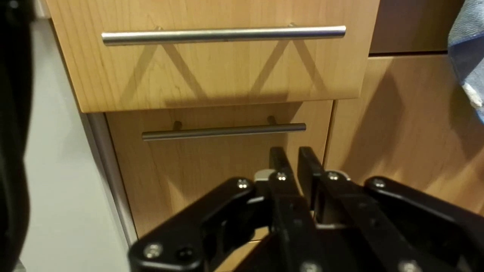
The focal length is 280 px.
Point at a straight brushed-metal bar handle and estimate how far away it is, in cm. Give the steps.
Pixel: (223, 35)
Edges: (101, 38), (345, 30)
Span in pixels = sqrt((345 - 101)^2 + (38 - 30)^2) = 244 px
True span: about 20.6 cm
Distance from the camera = focal length * true span / span in pixels = 280 * 20.6 / 244 = 23.6 cm
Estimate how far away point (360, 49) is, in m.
0.289
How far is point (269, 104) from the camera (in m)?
0.372
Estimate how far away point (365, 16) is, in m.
0.274
